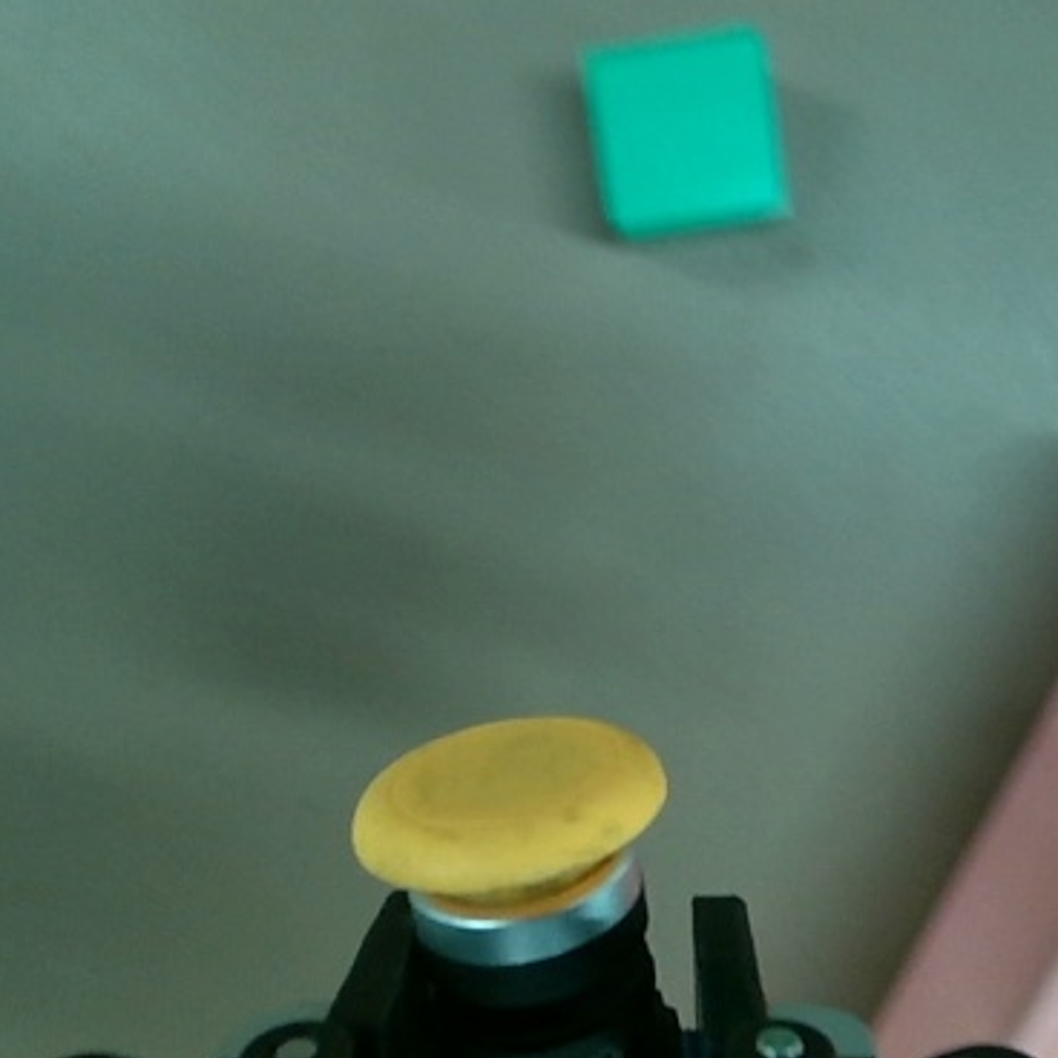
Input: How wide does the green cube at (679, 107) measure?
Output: approximately 5.0 cm
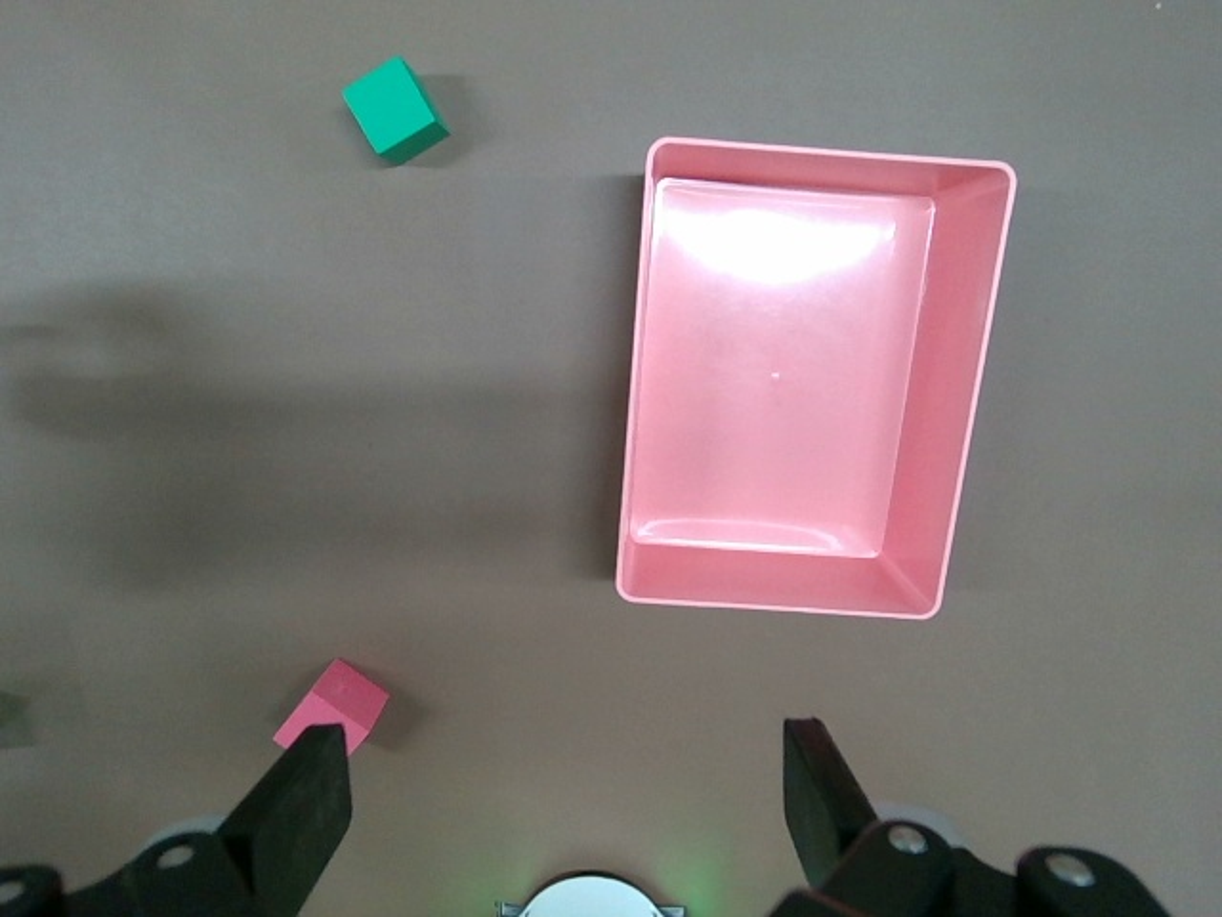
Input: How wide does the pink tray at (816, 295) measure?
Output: approximately 25.5 cm
